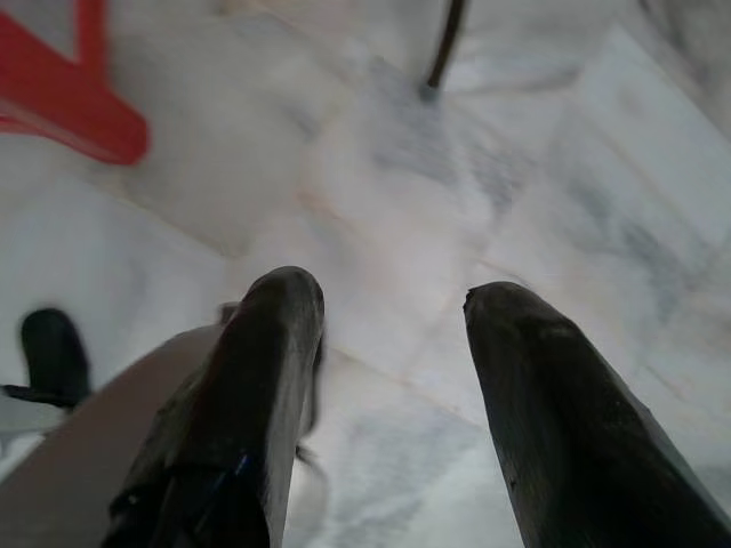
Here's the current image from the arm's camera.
What distance is the spot at pixel (548, 345) from the camera at?
Answer: 67 millimeters
I want to know how far the spot at pixel (175, 223) is from the spot at pixel (161, 279).
Answer: 77 millimeters
What's the distance to the spot at pixel (175, 223) from the camera position?
Answer: 619 millimeters
How far is the spot at pixel (488, 256) from where the picture was taken?
Answer: 651 millimeters
Work out how far the spot at pixel (161, 279) is from the camera's viewpoint.
Answer: 619 millimeters
The spot at pixel (388, 444) — depth?
Answer: 648 millimeters
